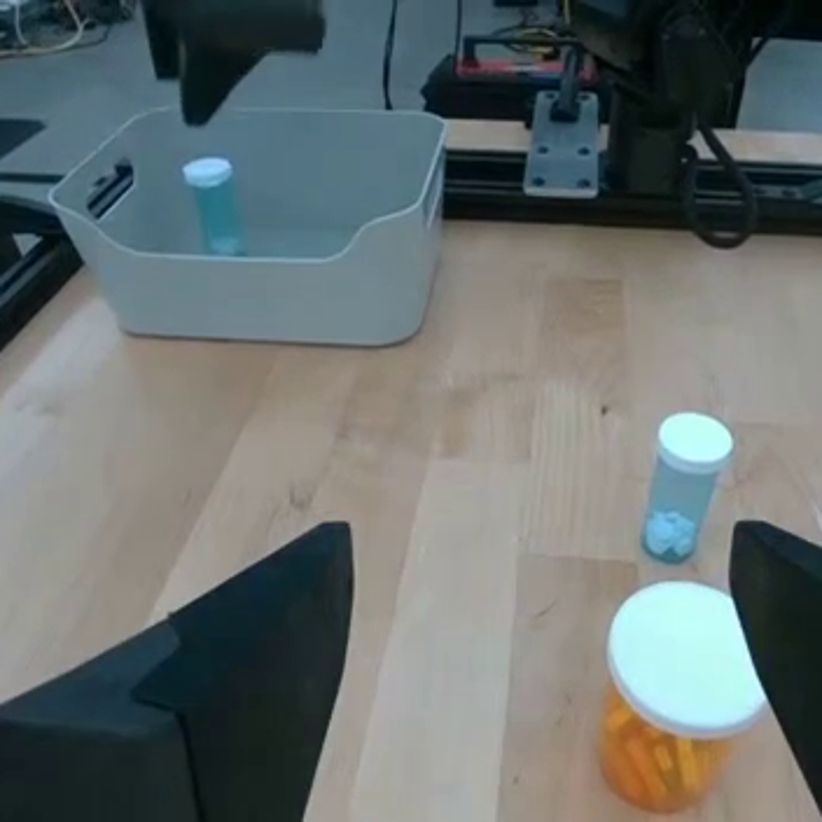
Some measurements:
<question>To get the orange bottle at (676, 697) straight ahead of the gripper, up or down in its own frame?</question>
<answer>Down.</answer>
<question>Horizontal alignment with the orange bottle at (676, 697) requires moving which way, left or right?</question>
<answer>Right.</answer>
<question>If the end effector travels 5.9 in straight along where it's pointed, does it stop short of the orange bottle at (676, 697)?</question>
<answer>Nope.</answer>
